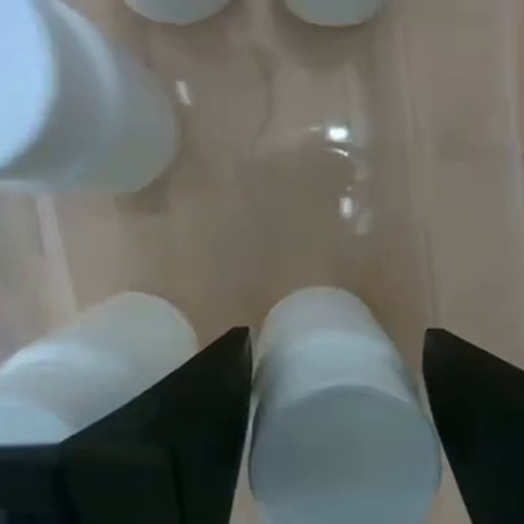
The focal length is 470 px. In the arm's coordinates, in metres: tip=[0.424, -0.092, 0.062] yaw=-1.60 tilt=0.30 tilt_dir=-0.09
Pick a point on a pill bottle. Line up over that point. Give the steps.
Pill bottle: pixel (336, 438)
Going straight down, the gripper lands at: (340, 349)
Error right in the picture ≈ -0.003 m
Error up in the picture ≈ -0.014 m
Picture right, in the arm's axes = (cos(yaw), sin(yaw)) = (cos(-1.60), sin(-1.60)) = (-0.029, -1.000)
Picture up, in the arm's axes = (-sin(yaw), cos(yaw)) = (1.000, -0.029)
Move = error right * picture right + error up * picture up = -0.003 * (-0.029, -1.000) + (-0.014) * (1.000, -0.029) = (-0.014, 0.003) m
Target = tip + move = (0.424, -0.092) + (-0.014, 0.003) = (0.410, -0.089) m
Length of the move = sqrt((-0.014)^2 + 0.003^2) = 0.014 m
Lined up before the move (within 0.02 m)? 0.014 < 0.02, so yes
